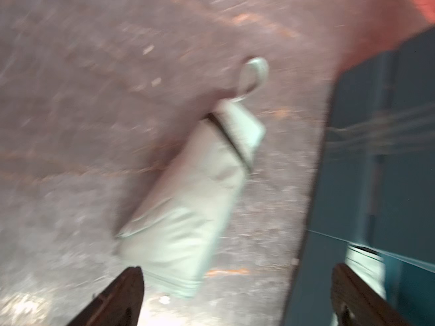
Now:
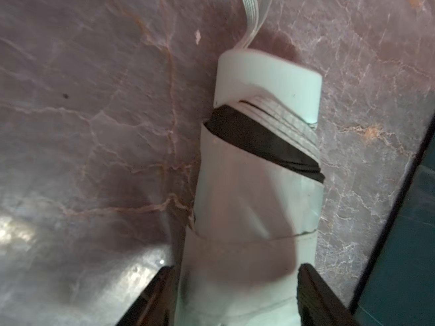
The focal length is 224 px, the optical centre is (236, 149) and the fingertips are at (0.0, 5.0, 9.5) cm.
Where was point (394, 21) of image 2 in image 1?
[275, 47]
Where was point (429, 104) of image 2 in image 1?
[323, 88]
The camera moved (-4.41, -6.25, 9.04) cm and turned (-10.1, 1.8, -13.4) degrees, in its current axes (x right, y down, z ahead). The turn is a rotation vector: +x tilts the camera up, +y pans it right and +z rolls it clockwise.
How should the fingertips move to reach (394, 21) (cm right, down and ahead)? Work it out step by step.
In image 1: (275, 47)
Lens distortion: small
Corrected for the turn = (275, 47) rotated by (10.1, -1.8, 13.4) degrees = (301, 9)
Parallax in x = 301 - 394 = -93 px
Pixels from centre = 301 - 236 = 65 px
Depth = (focal length * move right - pixels from centre * move ahead) / parallax = (224 * (-4.41) - 65 * 9.04) / (-93) = (-987.84 - 587.6) / (-93) = -1575.44 / (-93) = 16.9 cm
Right of the camera ≈ 12.0 cm
Down from the camera ≈ -9.0 cm
From the fingertips = (right, down, depth) - fingertips = (12.0, -9.0, 16.9) - (0.0, 5.0, 9.5) = (12.0, -14.0, 7.4) cm
Would closing now pinch that exact spot? no
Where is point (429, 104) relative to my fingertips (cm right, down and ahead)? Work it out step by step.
In image 1: (323, 88)
Lens distortion: small
Corrected for the turn = (323, 88) rotated by (10.1, -1.8, 13.4) degrees = (337, 67)
Parallax in x = 337 - 429 = -92 px
Pixels from centre = 337 - 236 = 101 px
Depth = (focal length * move right - pixels from centre * move ahead) / parallax = (224 * (-4.41) - 101 * 9.04) / (-92) = (-987.84 - 913.04) / (-92) = -1900.88 / (-92) = 20.7 cm
Right of the camera ≈ 18.0 cm
Down from the camera ≈ -3.9 cm
From the fingertips = (right, down, depth) - fingertips = (18.0, -3.9, 20.7) - (0.0, 5.0, 9.5) = (18.0, -8.9, 11.2) cm
Would closing now pinch that exact spot? no
